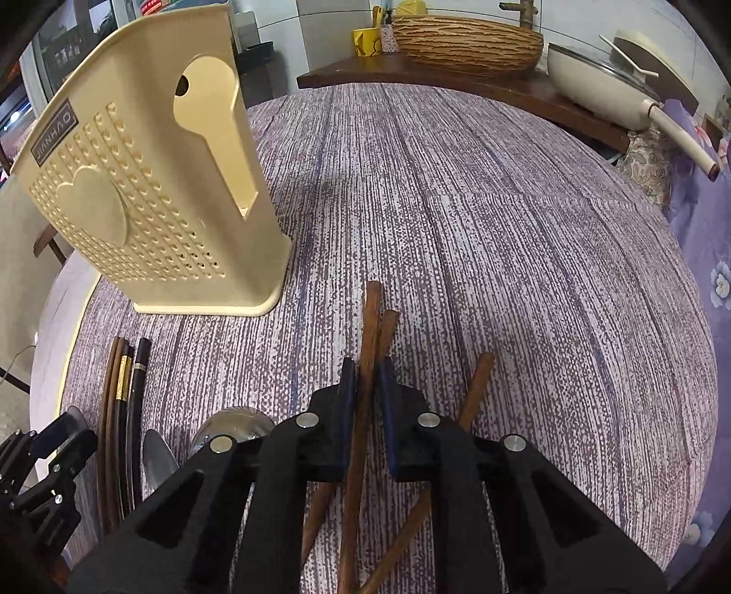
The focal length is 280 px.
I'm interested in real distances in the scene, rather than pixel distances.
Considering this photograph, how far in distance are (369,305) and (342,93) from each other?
401 millimetres

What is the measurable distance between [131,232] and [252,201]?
0.064m

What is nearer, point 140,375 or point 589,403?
point 589,403

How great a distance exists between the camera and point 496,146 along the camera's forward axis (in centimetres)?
23.8

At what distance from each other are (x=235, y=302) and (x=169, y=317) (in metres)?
0.063

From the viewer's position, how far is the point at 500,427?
10.7cm

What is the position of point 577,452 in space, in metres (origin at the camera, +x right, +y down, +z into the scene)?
(0.102, 0.076, 0.091)

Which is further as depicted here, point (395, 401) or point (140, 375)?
point (140, 375)

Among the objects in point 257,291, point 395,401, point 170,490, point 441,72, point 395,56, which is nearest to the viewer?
point 170,490

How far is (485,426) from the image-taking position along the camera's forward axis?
0.356 ft

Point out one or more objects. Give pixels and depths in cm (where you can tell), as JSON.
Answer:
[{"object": "pan", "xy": [594, 77]}, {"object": "cream perforated utensil holder", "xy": [136, 196], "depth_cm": 7.7}]

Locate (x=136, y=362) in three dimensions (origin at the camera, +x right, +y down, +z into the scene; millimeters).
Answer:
(-149, 43, 133)

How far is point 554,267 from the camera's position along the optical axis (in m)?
0.151

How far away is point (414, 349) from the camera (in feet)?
0.437

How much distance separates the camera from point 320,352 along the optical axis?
0.136 m

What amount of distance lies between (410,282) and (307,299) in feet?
0.189

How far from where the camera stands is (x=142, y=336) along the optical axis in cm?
15.2

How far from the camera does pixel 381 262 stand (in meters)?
0.164
